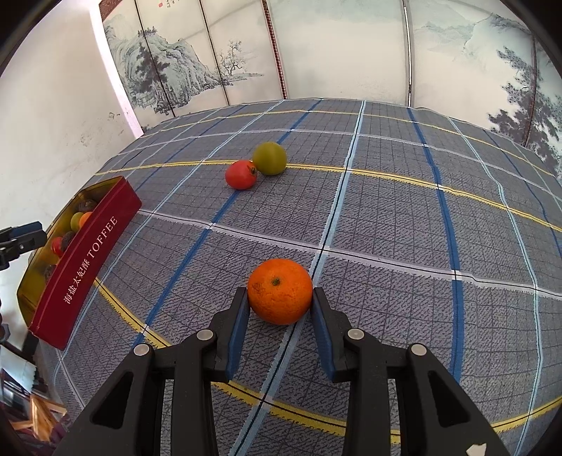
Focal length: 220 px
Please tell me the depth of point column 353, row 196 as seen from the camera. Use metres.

The z-distance from the camera to point column 353, row 196 is 0.189 metres.

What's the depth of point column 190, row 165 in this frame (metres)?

The distance from the camera to point column 190, row 165 is 0.300 metres.

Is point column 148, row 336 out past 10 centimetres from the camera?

yes

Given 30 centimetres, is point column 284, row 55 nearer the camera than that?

no

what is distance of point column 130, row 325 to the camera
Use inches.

The depth of point column 130, row 325 is 5.4 inches.

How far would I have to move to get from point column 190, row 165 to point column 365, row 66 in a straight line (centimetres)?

A string stretched from point column 190, row 165 to point column 365, row 66 would measure 70.7 centimetres.

